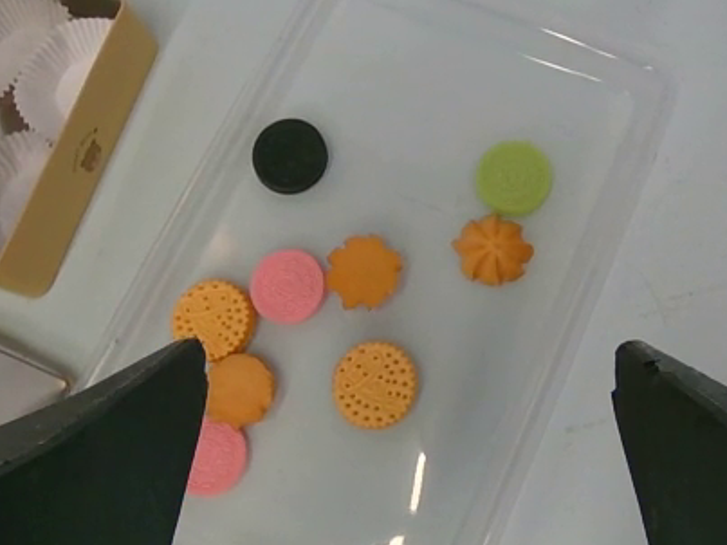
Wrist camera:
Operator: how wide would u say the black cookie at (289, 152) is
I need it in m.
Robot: 0.046
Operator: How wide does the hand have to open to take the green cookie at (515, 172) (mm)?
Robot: 44
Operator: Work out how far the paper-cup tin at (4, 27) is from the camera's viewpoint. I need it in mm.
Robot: 457
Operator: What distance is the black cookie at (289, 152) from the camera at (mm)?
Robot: 428
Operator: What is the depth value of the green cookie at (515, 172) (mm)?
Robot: 415
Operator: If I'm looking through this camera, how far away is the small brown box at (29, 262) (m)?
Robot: 0.403
